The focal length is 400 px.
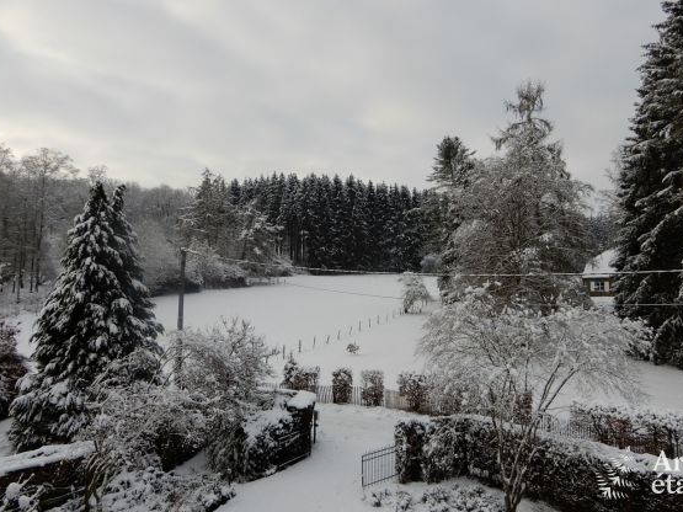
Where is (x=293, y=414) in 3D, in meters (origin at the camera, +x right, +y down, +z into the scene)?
(-1.52, 5.14, 13.05)

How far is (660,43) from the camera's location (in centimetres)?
2046

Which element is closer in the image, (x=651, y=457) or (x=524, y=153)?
(x=651, y=457)

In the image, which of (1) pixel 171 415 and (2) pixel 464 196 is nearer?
(1) pixel 171 415

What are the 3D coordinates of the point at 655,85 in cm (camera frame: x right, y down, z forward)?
(1620, -879, 1947)

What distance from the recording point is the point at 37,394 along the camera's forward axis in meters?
12.8

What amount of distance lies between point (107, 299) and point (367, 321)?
79.2ft

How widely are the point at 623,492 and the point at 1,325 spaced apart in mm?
22322

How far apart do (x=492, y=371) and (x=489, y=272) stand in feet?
36.1

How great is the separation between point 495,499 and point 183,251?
554 inches

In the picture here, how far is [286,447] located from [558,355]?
8.68 m

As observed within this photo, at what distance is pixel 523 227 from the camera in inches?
736

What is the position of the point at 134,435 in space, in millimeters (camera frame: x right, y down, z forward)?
(-4213, 3674, 8467)

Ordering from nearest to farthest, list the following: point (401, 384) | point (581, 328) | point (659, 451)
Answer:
point (581, 328) < point (659, 451) < point (401, 384)

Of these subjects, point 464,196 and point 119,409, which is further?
point 464,196

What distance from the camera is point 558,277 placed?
17.3 m

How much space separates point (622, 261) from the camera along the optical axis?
73.2 feet

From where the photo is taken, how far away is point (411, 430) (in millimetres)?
11164

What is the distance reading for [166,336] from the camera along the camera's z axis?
41.8 feet

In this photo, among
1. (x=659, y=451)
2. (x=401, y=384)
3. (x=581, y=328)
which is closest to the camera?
(x=581, y=328)

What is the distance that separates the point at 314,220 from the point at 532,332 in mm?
58384

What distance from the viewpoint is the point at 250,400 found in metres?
12.7

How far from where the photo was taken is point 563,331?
8553 millimetres
